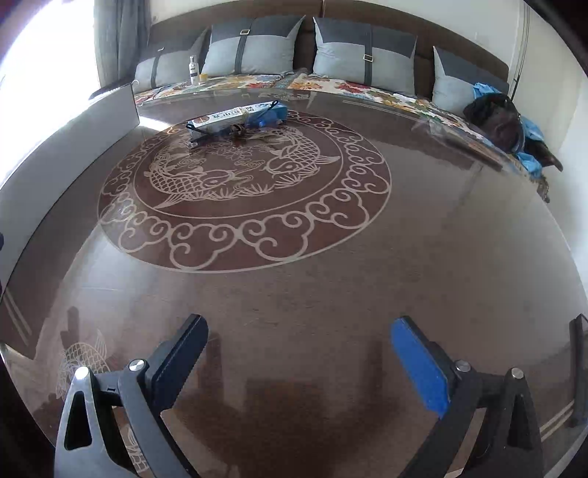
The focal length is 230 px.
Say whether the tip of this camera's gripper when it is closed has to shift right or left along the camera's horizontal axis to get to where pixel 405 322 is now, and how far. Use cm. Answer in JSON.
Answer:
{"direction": "right", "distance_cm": 5.2}

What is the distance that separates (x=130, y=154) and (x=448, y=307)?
41.4 cm

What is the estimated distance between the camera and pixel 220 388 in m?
0.098

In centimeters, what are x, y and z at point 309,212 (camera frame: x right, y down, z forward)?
(0.9, -3.1, 17.6)

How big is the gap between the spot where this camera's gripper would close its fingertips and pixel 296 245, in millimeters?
49

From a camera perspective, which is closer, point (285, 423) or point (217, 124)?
point (285, 423)

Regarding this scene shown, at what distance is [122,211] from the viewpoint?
0.171 m

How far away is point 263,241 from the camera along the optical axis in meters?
0.157

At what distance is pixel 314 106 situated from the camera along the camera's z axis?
35.1 cm

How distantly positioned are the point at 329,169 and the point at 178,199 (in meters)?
0.149

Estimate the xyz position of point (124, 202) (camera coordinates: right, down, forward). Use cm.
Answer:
(-18.0, -5.2, 17.9)

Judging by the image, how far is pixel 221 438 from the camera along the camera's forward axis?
8.1cm

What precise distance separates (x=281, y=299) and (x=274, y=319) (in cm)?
1.3

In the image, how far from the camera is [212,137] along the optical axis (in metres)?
0.255

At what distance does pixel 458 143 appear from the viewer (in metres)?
0.326

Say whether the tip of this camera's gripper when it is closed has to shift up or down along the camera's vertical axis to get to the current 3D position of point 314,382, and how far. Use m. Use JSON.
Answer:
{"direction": "down", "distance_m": 0.031}

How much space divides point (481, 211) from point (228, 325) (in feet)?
0.952

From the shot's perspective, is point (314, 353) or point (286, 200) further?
point (286, 200)

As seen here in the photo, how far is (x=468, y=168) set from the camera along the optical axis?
27.1 cm

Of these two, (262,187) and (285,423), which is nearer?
(285,423)

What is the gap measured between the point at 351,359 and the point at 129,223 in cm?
20.7

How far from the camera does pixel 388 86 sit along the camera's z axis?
0.853 meters

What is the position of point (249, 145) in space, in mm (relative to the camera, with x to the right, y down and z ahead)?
(-57, -126, 242)

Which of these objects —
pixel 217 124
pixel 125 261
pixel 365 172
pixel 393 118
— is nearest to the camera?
pixel 125 261

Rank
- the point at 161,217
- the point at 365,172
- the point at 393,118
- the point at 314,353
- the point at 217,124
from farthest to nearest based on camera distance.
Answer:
1. the point at 393,118
2. the point at 217,124
3. the point at 365,172
4. the point at 161,217
5. the point at 314,353

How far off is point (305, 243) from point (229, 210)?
0.068 m

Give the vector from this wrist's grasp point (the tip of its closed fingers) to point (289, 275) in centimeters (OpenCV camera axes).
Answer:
(-0.6, -2.2, 1.3)
